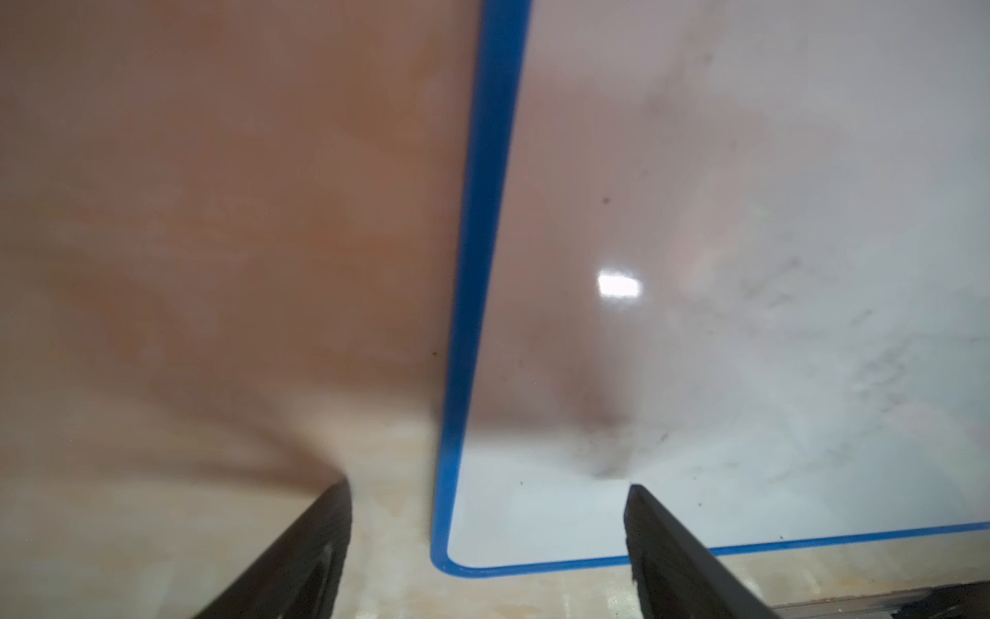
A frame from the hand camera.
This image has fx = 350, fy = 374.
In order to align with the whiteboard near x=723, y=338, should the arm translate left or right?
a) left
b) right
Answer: b) right
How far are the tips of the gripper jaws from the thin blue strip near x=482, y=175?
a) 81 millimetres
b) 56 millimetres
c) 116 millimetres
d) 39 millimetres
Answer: a) 81 millimetres
